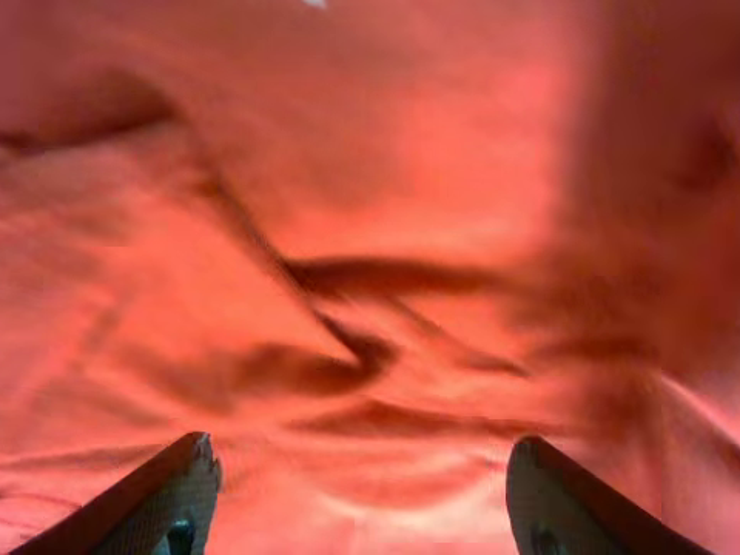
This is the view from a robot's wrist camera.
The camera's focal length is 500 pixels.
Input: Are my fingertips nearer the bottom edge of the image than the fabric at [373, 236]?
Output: yes
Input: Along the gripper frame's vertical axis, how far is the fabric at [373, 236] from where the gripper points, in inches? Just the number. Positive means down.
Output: -1.0
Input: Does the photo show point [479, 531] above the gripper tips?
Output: no
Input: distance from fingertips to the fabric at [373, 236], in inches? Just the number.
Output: 2.3
